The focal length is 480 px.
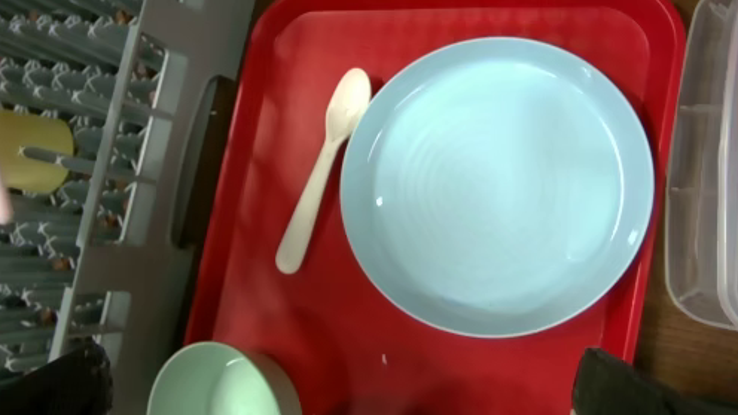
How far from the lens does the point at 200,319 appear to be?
38.0cm

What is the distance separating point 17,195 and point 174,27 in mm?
270

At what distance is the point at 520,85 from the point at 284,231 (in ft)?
0.64

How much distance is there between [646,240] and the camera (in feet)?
0.87

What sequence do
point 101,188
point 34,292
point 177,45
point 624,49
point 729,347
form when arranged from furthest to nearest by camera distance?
point 34,292 → point 177,45 → point 101,188 → point 624,49 → point 729,347

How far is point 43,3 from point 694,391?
0.60 meters

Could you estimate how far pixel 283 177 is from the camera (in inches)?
14.73

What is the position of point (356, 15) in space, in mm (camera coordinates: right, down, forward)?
(-10, -148, 367)

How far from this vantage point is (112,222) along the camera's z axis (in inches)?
13.46

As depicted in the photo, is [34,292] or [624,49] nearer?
[624,49]

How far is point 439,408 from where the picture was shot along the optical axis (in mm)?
311

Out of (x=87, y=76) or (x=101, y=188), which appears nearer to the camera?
(x=101, y=188)

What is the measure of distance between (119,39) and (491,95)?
0.29 m

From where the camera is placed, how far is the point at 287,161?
1.229ft

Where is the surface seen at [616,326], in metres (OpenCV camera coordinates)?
(0.136, 0.065, 0.274)

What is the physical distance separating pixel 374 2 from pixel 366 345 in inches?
9.84

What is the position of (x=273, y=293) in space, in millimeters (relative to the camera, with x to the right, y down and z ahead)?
(-73, 66, 367)

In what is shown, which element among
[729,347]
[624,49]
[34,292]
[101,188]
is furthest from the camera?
[34,292]

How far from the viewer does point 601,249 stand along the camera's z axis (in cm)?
27.6

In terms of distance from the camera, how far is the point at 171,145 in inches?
14.38

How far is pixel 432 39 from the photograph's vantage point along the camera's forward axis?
341 millimetres

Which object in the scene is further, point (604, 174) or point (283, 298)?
point (283, 298)

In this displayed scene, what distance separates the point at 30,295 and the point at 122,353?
0.14 meters
